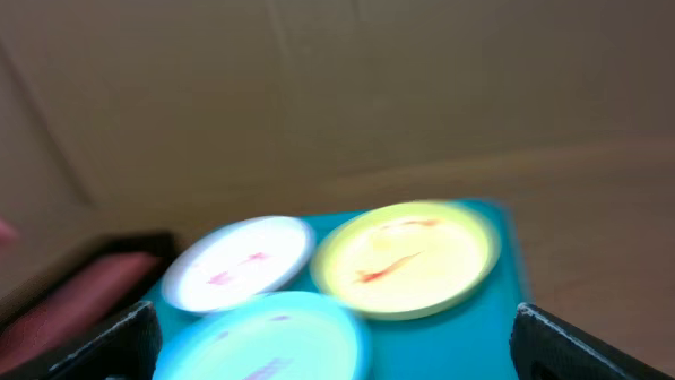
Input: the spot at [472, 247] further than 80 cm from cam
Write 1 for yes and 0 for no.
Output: 0
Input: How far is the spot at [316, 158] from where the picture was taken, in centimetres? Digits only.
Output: 67.5
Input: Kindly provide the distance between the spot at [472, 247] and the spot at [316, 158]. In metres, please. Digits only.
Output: 0.361
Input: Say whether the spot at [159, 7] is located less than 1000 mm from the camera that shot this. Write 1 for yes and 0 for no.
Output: 1
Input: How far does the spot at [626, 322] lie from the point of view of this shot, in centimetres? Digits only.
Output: 26.9
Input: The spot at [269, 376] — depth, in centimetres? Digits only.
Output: 30.4
